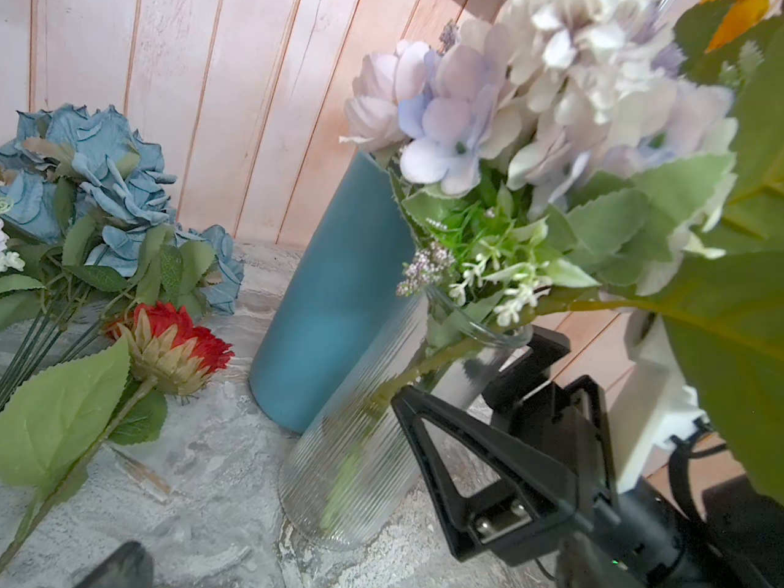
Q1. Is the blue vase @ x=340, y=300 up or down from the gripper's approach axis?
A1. down

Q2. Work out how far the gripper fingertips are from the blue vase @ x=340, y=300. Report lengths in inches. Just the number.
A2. 8.0

